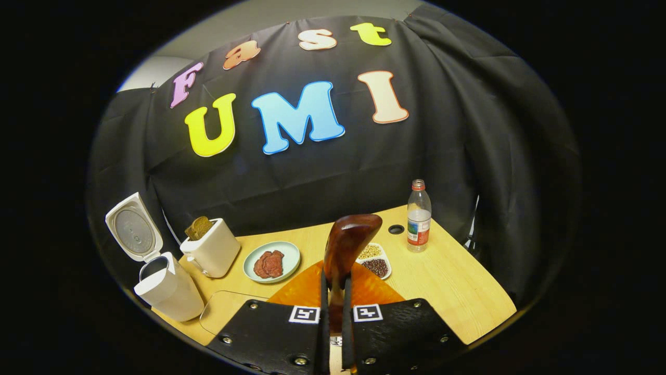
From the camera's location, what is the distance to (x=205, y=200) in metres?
0.717

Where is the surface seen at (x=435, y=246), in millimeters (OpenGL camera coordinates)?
(301, -188, -407)

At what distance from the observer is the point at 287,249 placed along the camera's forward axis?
545 mm

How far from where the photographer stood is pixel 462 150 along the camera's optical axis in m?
0.565

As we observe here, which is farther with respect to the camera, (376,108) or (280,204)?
(280,204)

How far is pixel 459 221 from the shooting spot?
66.4 cm

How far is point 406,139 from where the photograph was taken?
649 mm

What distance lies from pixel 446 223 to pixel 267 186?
0.899 metres

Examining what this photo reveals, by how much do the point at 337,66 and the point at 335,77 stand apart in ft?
0.254

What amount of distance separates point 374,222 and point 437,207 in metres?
0.786

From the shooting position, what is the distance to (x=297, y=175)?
2.308 feet

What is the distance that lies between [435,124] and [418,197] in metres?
0.486

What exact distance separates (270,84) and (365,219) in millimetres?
797

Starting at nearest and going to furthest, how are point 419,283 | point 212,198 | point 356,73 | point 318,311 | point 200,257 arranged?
point 318,311 < point 419,283 < point 200,257 < point 356,73 < point 212,198

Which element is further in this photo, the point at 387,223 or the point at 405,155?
the point at 405,155

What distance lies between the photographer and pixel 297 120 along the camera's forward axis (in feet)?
2.061

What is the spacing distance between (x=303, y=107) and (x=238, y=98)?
1.121ft

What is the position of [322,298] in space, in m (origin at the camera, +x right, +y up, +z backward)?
(-0.007, -0.073, -0.081)

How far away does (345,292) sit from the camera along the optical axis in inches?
3.37

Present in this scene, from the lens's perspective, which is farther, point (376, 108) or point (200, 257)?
point (376, 108)

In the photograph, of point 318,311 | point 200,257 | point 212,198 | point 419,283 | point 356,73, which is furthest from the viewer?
point 212,198

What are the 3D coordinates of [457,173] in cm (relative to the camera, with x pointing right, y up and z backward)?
(56.0, 8.8, -61.0)

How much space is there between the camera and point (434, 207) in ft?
2.334
